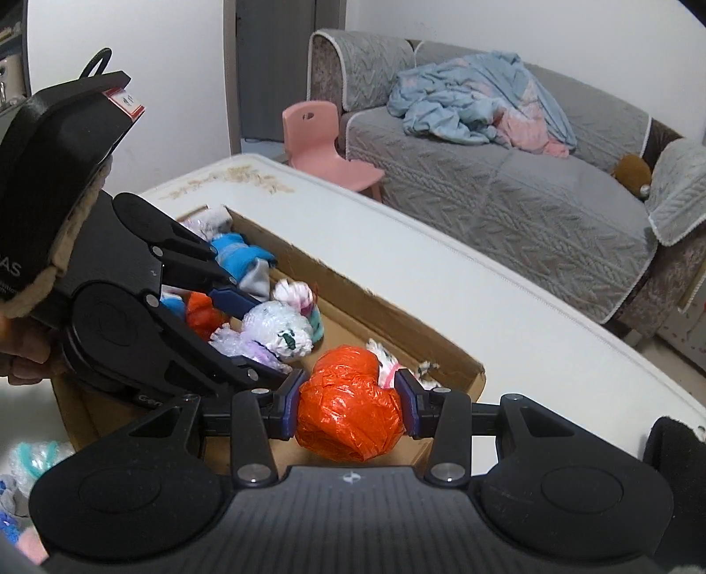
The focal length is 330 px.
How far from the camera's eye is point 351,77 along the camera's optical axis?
1053mm

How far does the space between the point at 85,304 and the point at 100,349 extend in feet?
0.068

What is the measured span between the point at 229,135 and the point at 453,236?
1112 millimetres

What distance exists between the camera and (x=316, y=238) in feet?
1.223

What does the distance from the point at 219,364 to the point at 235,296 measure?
0.074 metres

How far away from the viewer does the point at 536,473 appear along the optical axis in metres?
0.051

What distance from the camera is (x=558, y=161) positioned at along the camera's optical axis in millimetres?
932

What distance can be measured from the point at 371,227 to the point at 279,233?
0.111 meters

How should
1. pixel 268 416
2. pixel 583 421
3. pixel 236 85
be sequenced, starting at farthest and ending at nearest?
pixel 236 85 → pixel 583 421 → pixel 268 416

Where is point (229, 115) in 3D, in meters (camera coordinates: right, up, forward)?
(-0.566, 0.864, 1.268)

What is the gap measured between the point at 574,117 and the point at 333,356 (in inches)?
58.62

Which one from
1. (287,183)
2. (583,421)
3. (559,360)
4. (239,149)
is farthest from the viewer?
(239,149)

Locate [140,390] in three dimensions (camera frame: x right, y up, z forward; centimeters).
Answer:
(-7.8, -3.3, 10.0)

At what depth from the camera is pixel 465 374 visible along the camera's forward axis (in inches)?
8.23

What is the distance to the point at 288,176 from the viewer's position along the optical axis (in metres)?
0.495

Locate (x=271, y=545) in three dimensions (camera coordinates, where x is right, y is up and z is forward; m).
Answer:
(-0.012, -0.036, 0.038)

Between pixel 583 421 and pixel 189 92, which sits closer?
pixel 583 421

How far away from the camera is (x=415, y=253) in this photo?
14.15 inches

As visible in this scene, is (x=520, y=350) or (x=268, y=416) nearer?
(x=268, y=416)

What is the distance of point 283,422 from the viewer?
0.097 meters

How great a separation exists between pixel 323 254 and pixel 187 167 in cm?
127.1

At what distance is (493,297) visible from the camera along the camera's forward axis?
315 mm

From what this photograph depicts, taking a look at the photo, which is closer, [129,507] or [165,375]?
[129,507]
